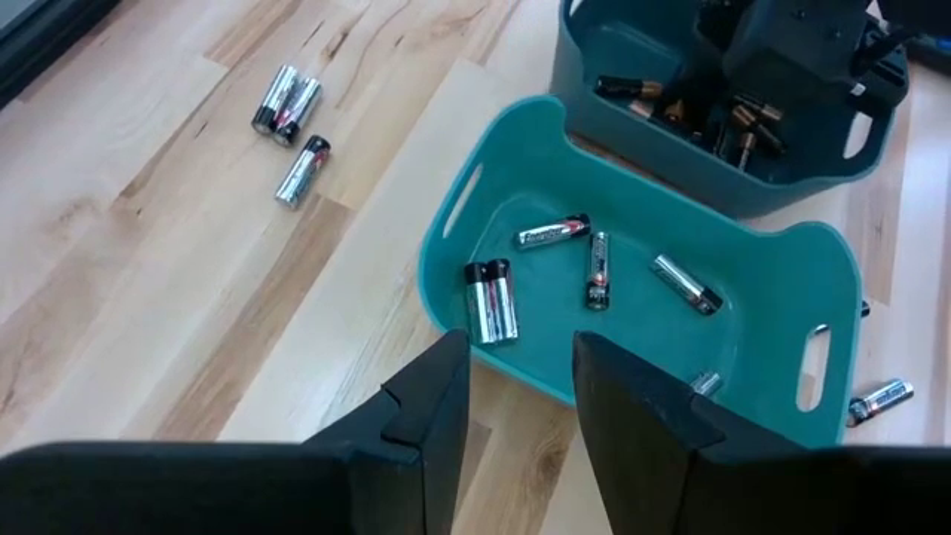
Operator: Figure out the distance from the fingertips to the silvery battery @ <302, 103>.
Options: 273 millimetres | 67 millimetres | 136 millimetres | 550 millimetres
Robot: 273 millimetres
Operator: Which one's nearer to the gripper jaws — the silver-and-black battery @ <315, 153> or the dark battery @ <599, 283>?
Options: the dark battery | the silver-and-black battery
Robot: the dark battery
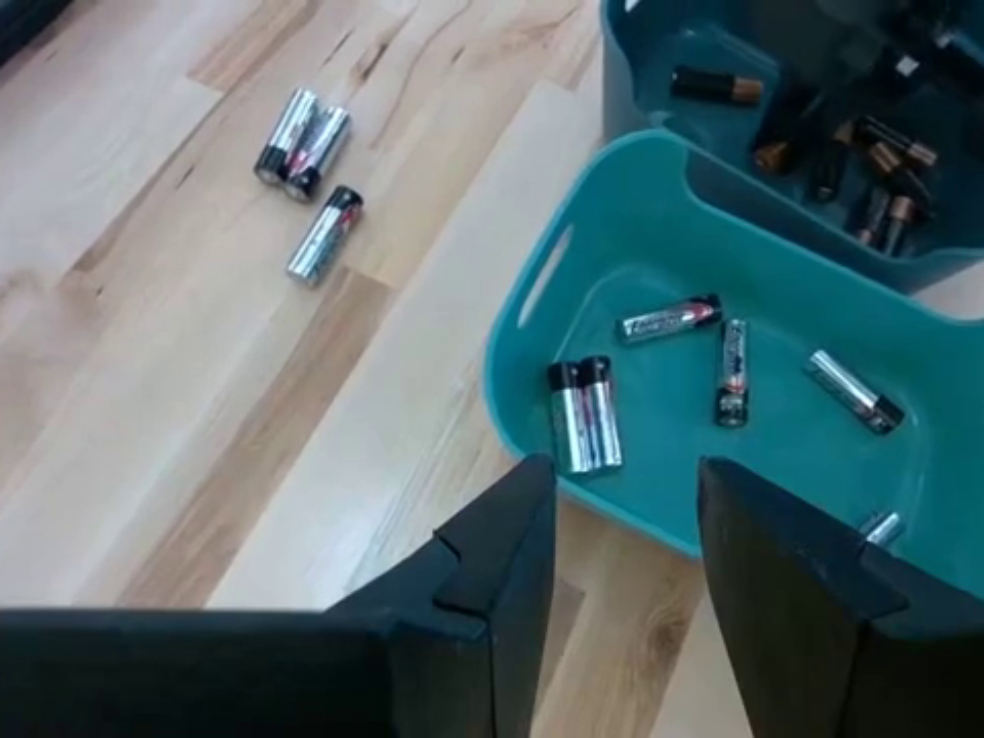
Operator: Figure out the distance from the fingertips to the silvery battery @ <320, 144>.
Options: 272 millimetres | 387 millimetres | 552 millimetres
Robot: 272 millimetres
Operator: Which one's nearer to the gripper jaws — the silver-and-black battery @ <310, 259> or the Duracell battery @ <708, 85>?
Options: the Duracell battery | the silver-and-black battery
Robot: the silver-and-black battery
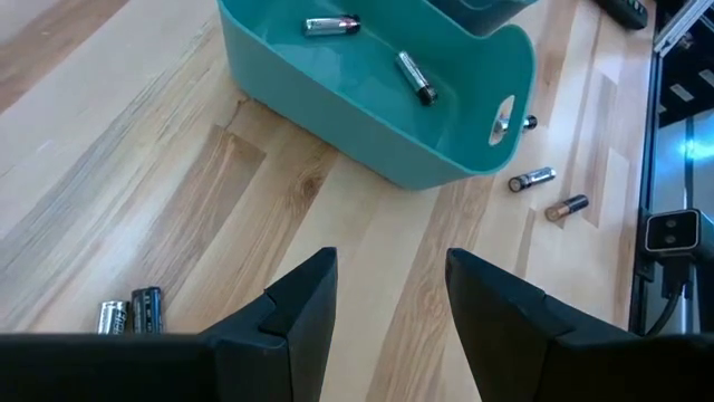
Operator: Figure out the distance from the fingertips to the dark copper-tipped battery @ <427, 95>.
Options: 125 millimetres | 464 millimetres | 241 millimetres
Robot: 241 millimetres
Operator: Which one's nearer to the gripper jaws — the silvery battery @ <343, 24> or the dark cylindrical battery @ <145, 296>?
Options: the silvery battery | the dark cylindrical battery
Robot: the dark cylindrical battery
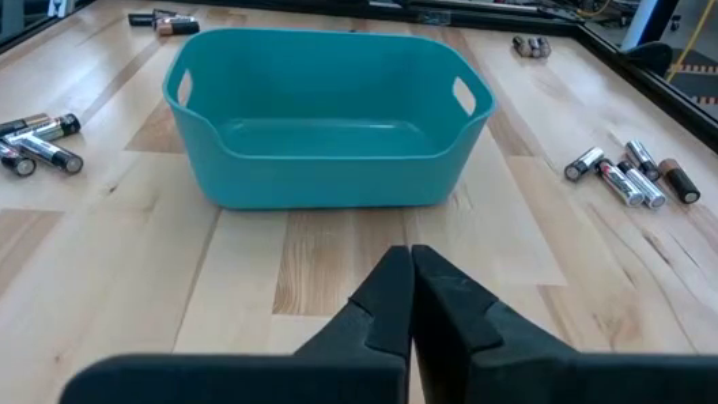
Operator: Figure out the distance from the fingertips to the silvery battery @ <620, 182>.
Options: 311 millimetres | 1252 millimetres | 2510 millimetres | 624 millimetres
Robot: 311 millimetres
Operator: Which one's nearer to the gripper jaws — the darker blue-teal bin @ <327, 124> or the dark cylindrical battery @ <675, 174>?
Options: the dark cylindrical battery | the darker blue-teal bin
Robot: the darker blue-teal bin
